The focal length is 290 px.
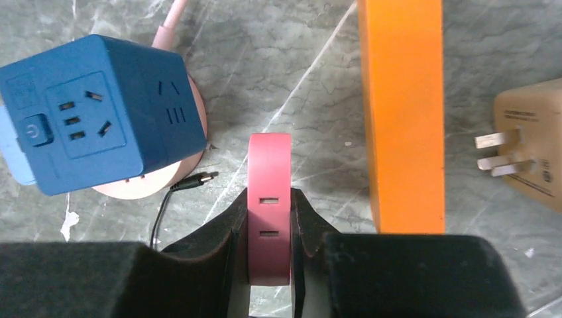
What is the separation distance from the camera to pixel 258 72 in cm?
18.9

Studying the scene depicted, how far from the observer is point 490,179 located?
0.579ft

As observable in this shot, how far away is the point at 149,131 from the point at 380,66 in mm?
106

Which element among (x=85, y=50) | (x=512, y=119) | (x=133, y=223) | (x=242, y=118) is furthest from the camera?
(x=133, y=223)

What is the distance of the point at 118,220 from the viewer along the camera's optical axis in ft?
0.775

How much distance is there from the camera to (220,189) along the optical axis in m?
0.212

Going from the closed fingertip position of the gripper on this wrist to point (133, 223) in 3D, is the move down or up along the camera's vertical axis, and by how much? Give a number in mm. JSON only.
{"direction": "down", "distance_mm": 35}

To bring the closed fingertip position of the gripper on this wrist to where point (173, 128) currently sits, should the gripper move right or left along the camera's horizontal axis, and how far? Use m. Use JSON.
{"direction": "left", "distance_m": 0.050}

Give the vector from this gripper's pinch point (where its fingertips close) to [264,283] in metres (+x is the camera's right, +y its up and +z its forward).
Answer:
(-0.003, -0.030, -0.038)

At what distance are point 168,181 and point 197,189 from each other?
1.35 inches

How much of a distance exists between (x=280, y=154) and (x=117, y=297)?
80mm

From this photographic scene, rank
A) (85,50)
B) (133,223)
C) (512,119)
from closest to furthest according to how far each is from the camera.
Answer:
(85,50)
(512,119)
(133,223)

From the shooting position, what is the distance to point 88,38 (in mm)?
111

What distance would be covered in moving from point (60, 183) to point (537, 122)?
0.217 meters

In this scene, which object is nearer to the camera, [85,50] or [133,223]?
[85,50]

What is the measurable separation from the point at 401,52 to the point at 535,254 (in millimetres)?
162

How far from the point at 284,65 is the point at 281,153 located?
0.095m

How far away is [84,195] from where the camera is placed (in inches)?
9.34

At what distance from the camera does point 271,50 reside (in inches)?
7.26

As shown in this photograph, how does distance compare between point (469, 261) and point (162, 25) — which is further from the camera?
point (162, 25)

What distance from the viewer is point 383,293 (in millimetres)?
30

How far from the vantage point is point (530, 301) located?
0.617 feet

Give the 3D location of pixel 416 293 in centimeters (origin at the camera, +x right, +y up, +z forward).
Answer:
(1.4, -1.4, 3.0)

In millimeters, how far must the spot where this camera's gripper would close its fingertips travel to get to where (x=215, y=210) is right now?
86

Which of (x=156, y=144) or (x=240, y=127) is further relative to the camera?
(x=240, y=127)

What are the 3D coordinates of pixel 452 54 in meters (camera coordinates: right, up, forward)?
(0.097, 0.060, 0.166)

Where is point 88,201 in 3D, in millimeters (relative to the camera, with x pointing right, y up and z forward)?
(-165, -36, 238)
